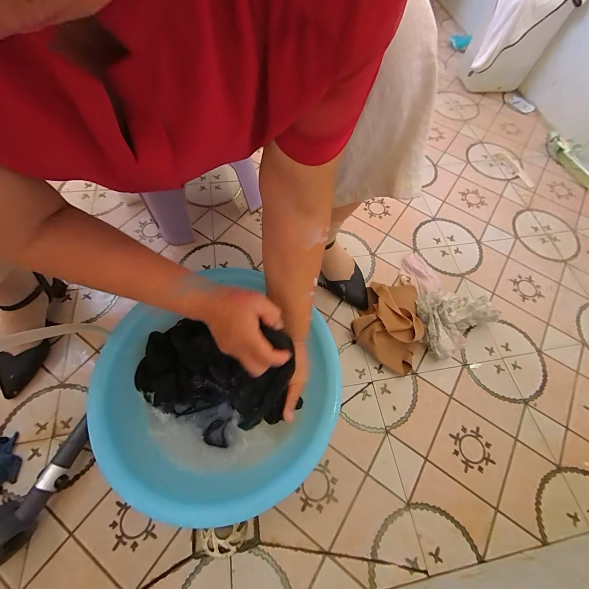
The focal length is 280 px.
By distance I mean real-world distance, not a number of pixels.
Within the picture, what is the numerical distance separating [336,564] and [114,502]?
0.368 metres

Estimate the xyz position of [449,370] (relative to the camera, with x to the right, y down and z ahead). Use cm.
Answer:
(32.3, 15.8, 58.3)

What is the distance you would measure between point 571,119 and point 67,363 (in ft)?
5.320

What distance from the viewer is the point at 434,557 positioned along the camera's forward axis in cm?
44.2

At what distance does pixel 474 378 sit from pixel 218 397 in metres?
0.512

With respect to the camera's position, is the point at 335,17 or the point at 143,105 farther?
the point at 143,105

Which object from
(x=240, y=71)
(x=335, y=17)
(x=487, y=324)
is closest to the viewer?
(x=335, y=17)

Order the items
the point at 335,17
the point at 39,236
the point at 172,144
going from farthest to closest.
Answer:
the point at 39,236 > the point at 172,144 > the point at 335,17

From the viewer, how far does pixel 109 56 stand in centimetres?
17.8

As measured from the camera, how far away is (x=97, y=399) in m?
0.418

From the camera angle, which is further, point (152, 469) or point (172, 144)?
point (152, 469)

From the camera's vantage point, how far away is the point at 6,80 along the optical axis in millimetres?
153

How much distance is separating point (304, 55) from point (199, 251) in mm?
560

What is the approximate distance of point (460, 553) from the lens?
44.4cm

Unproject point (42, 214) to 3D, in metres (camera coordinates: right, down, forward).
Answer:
(-0.258, -0.081, 0.286)

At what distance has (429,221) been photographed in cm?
75.5

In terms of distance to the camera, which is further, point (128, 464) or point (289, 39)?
point (128, 464)

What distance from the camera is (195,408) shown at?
49.0cm

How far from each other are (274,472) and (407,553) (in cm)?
25.2

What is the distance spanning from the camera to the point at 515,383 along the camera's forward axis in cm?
58.3

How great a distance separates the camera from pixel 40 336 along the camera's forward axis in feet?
1.043

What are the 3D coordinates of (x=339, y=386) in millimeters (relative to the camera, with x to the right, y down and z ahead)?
(72, 147, 452)

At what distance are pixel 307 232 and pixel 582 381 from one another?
683 mm
